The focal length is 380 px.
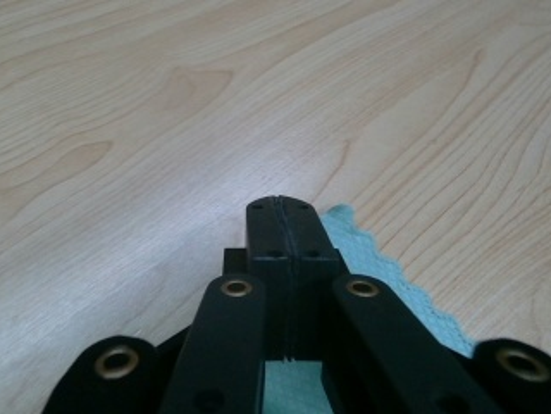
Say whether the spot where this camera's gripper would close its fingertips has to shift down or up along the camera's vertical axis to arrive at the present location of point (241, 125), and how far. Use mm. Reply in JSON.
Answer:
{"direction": "up", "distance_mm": 44}

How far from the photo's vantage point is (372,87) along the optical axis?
19.2 centimetres

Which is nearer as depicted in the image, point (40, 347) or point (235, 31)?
point (40, 347)

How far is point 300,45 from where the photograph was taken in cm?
19.6

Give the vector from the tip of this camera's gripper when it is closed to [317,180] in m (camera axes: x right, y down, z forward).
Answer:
(0.019, -0.019, 0.046)

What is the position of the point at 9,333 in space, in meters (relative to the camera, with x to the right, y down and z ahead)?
(-0.084, 0.040, 0.109)

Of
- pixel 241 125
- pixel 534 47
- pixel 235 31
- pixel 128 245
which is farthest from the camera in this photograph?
pixel 534 47

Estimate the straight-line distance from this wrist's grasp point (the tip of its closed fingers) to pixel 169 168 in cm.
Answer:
5.8

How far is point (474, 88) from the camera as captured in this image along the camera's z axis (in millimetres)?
207

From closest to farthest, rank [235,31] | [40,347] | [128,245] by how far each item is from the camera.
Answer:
[40,347] → [128,245] → [235,31]

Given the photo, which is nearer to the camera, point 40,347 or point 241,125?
point 40,347

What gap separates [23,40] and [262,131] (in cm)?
11.9

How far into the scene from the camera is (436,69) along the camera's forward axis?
0.681ft

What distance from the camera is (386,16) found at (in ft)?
0.725

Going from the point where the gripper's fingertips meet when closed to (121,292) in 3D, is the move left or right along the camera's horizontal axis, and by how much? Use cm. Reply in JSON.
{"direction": "left", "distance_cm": 5.1}

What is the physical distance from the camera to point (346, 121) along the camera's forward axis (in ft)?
0.584

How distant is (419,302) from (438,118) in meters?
0.099

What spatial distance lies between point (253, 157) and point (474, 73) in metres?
0.138

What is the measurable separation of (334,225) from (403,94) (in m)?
0.091

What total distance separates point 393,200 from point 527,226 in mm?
60

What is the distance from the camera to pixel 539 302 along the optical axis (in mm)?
155

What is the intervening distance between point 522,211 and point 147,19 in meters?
0.198

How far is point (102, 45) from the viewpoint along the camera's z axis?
170 mm

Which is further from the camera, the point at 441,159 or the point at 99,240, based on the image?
the point at 441,159

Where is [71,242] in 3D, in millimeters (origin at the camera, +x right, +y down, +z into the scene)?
(-73, 13, 126)

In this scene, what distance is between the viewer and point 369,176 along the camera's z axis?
0.545ft

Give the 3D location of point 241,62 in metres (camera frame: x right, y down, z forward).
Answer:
(-0.017, -0.070, 0.182)
